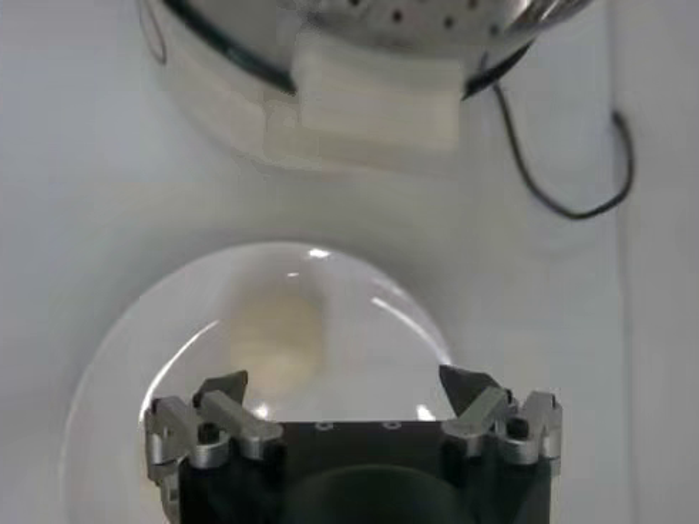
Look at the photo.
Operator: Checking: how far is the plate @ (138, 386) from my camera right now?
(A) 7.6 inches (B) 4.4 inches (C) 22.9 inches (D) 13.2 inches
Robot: (D) 13.2 inches
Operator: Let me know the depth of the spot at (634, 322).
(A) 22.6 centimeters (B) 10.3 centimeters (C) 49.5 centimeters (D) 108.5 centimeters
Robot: (C) 49.5 centimeters
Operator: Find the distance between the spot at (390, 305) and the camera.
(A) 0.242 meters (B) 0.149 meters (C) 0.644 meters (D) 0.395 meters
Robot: (D) 0.395 meters
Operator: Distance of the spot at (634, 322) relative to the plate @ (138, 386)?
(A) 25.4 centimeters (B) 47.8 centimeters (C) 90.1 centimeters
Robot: (B) 47.8 centimeters
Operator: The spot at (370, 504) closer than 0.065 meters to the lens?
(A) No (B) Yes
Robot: (A) No
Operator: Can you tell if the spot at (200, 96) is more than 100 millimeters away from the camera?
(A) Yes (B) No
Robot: (A) Yes
